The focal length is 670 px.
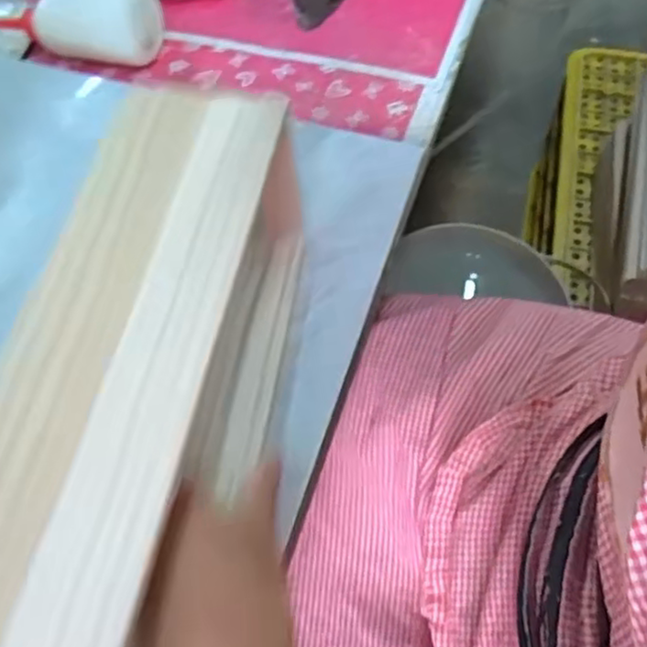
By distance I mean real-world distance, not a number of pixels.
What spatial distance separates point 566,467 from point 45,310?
0.28 m

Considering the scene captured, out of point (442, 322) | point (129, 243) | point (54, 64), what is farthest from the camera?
point (54, 64)

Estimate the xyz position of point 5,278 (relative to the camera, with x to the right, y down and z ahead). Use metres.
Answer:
(-0.216, -0.032, 0.467)

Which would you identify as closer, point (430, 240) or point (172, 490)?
point (172, 490)

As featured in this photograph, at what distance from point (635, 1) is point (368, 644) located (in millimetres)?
1643

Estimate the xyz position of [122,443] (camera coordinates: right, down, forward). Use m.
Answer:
(-0.080, 0.047, 0.274)

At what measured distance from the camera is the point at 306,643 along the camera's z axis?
51.8 cm

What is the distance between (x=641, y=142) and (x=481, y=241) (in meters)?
0.22

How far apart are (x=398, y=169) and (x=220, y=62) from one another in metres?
0.20

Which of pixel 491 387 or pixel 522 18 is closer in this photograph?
pixel 491 387

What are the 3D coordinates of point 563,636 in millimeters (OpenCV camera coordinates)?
(112, 146, 316)

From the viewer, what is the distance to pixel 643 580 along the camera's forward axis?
198 mm

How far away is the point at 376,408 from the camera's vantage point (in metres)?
0.51

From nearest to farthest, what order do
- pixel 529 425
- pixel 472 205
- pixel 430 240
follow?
pixel 529 425
pixel 430 240
pixel 472 205

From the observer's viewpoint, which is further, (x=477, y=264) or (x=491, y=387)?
(x=477, y=264)

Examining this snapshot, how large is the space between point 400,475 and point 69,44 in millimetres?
454

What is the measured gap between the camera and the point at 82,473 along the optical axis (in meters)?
0.27

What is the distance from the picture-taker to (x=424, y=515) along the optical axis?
470 millimetres

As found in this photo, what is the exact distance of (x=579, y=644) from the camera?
0.31m

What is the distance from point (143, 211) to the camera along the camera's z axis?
322mm

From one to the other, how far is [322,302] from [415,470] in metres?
0.15

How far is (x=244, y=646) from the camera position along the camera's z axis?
27.5 cm

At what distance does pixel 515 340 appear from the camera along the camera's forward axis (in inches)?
19.52
